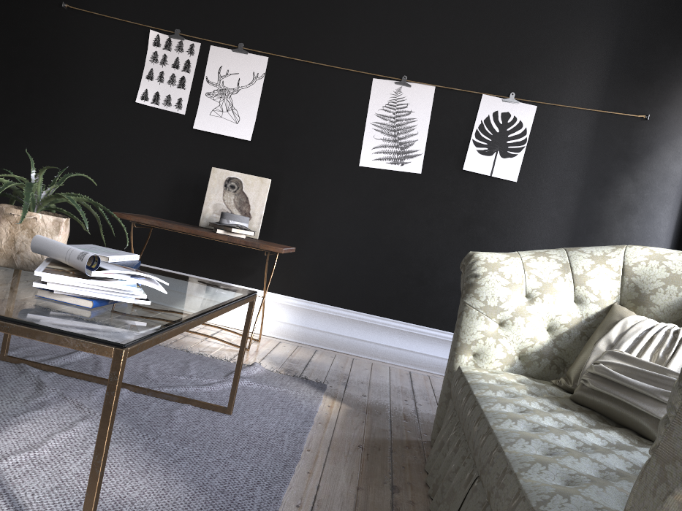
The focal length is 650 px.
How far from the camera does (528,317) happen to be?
295cm

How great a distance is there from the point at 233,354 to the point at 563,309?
2.06 metres

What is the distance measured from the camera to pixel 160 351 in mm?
3703

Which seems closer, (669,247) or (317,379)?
(317,379)

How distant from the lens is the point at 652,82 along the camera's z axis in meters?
4.71

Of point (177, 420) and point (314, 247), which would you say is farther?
point (314, 247)

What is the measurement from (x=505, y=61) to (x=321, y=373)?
2.63m

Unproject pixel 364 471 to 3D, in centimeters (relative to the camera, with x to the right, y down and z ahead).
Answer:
(9, 85, 253)

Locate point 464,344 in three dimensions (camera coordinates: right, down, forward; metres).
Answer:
(0.57, 0.41, 2.97)

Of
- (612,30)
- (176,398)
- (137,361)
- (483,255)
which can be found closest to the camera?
(176,398)

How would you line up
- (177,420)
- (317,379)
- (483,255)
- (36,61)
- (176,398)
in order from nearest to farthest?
(177,420) → (176,398) → (483,255) → (317,379) → (36,61)

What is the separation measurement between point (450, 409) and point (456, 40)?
301cm

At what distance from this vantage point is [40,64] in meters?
5.02

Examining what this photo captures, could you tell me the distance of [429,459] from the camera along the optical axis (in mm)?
2686

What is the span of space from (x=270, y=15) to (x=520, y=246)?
254 centimetres

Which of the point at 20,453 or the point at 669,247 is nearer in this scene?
the point at 20,453

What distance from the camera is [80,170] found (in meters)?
5.02

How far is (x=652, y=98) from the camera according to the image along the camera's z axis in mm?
4713

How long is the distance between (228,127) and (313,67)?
0.78 m

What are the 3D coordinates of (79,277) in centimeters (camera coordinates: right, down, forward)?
(-68, 6, 167)

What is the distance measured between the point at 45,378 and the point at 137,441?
2.39 feet

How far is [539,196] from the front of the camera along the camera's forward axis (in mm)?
4784

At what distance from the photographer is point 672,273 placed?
2.81 metres
